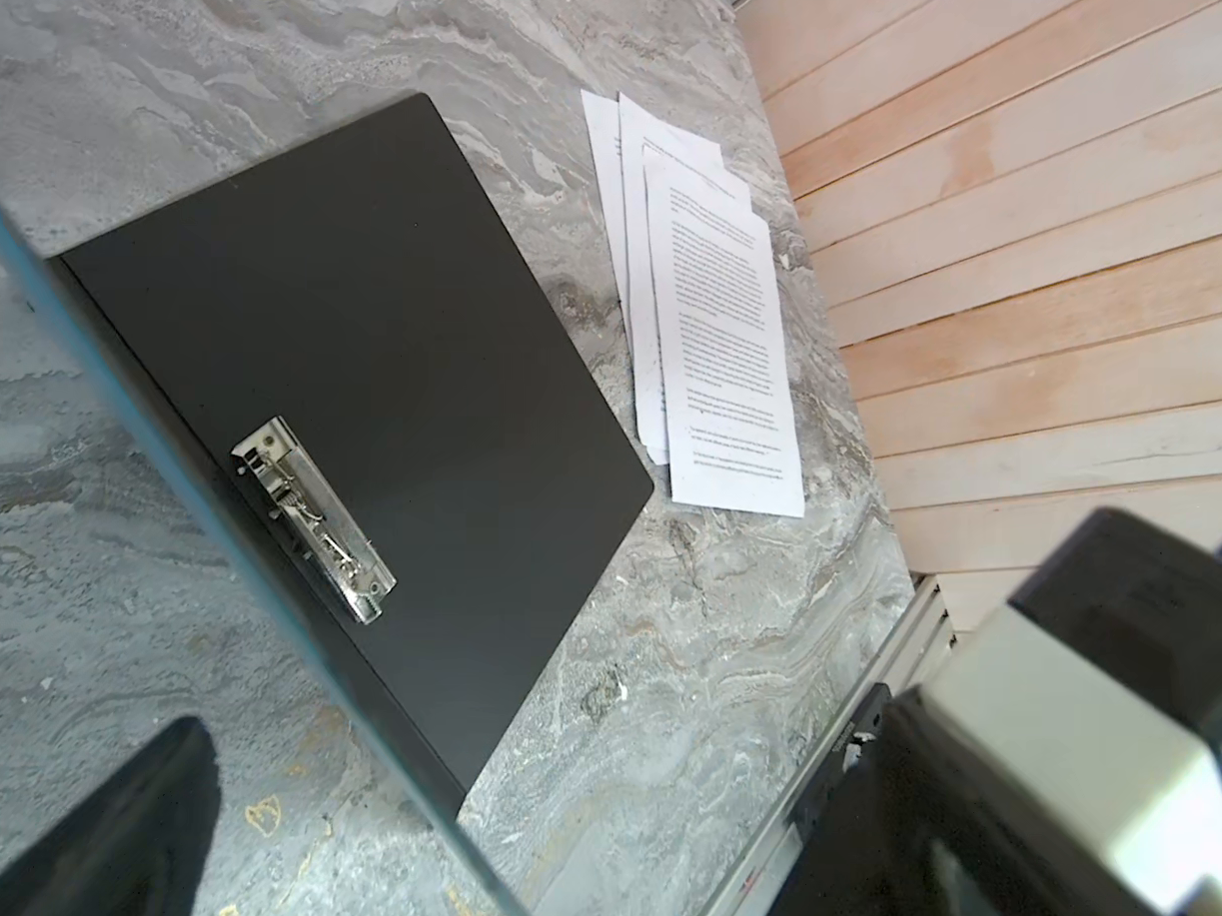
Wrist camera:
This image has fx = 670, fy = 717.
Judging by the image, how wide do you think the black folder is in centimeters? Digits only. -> 30.5
